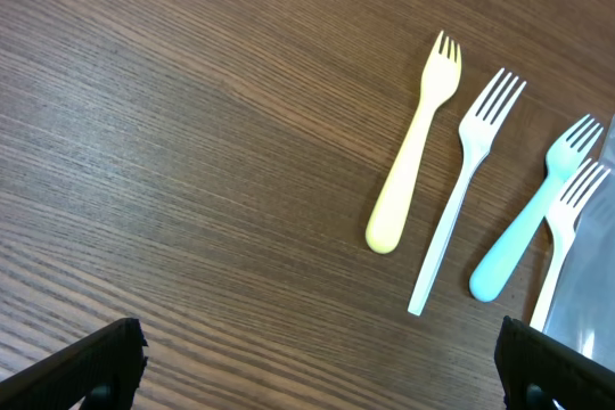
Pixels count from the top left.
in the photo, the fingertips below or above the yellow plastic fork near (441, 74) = Below
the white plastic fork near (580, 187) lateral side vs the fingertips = Right
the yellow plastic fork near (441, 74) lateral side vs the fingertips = Right
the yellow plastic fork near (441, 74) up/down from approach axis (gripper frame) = Up 4 cm
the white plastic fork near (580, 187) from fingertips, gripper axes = Right 19 cm / down 3 cm / forward 18 cm
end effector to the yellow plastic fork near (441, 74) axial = 19 cm
